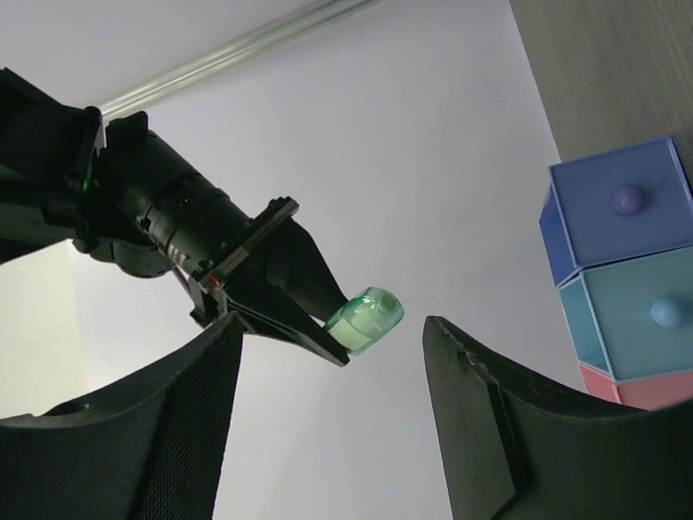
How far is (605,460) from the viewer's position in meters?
0.053

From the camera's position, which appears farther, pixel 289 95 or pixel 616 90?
pixel 289 95

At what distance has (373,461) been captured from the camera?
65.0 centimetres

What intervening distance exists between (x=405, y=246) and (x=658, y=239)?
1.343 feet

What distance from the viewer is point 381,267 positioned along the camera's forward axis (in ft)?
2.245

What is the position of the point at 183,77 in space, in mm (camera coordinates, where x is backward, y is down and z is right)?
(-799, -328, -293)

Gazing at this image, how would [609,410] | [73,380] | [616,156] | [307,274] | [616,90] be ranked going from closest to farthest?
[609,410] < [307,274] < [616,156] < [616,90] < [73,380]

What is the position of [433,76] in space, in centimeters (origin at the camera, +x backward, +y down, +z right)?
(-69.4, -28.7, 13.6)

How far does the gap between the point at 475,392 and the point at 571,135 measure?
52.1 centimetres

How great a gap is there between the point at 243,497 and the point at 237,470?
43 millimetres

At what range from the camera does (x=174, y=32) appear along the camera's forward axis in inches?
30.59

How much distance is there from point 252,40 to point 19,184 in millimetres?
608

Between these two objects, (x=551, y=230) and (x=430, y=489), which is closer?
(x=551, y=230)

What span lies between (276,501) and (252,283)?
57.0cm

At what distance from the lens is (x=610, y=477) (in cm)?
5.4

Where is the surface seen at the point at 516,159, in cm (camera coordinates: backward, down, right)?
(-63.8, -14.5, 24.5)

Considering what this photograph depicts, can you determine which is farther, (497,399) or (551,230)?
(551,230)

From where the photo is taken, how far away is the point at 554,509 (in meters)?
0.066

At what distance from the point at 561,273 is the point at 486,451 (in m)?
0.403

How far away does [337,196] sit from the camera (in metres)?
0.722

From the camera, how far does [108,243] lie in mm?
338

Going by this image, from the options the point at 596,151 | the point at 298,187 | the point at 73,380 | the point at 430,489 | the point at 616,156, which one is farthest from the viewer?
the point at 73,380

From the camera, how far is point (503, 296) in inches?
24.49
